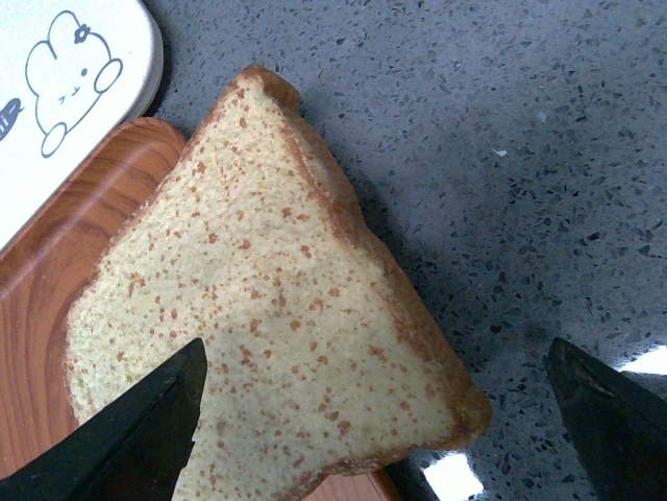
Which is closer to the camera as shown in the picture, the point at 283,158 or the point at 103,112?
the point at 283,158

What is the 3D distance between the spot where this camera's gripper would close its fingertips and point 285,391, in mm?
24

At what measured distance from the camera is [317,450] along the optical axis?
3.94 inches

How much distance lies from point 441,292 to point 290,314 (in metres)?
0.050

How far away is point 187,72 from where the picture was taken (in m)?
0.185

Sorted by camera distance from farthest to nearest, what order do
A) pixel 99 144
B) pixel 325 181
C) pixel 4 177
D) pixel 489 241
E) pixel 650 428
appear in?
pixel 4 177, pixel 99 144, pixel 489 241, pixel 325 181, pixel 650 428

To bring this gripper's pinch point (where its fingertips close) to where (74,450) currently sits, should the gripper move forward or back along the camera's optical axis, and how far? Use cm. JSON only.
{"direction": "back", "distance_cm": 3.6}

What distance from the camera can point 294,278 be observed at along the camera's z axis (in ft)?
0.346

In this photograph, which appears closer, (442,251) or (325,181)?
(325,181)

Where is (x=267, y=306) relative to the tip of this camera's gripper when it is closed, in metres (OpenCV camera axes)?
(-0.025, -0.009, 0.009)

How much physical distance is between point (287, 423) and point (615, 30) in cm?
14.3

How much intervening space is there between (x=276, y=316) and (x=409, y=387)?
0.126ft

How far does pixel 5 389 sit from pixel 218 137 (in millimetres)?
182

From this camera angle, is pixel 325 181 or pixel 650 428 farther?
pixel 325 181

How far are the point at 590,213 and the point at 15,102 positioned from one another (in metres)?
0.287

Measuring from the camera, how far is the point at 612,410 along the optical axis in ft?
0.262

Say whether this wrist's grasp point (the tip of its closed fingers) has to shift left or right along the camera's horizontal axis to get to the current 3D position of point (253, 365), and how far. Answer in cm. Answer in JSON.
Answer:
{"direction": "left", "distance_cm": 2.9}

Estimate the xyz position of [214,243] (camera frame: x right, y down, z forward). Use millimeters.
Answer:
(-35, -3, 120)

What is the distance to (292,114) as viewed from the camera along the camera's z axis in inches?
4.65

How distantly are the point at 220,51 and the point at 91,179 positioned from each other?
81 mm

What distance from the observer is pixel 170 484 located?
84mm

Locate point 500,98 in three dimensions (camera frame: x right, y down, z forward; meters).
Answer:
(0.052, -0.049, 0.129)

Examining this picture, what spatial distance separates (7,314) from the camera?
20.9 cm

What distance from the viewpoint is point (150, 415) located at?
0.075 m

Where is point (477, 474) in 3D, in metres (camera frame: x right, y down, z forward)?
(0.041, 0.063, 0.118)

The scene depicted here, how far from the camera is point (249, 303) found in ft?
0.370

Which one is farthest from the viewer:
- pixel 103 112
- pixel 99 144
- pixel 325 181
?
pixel 103 112
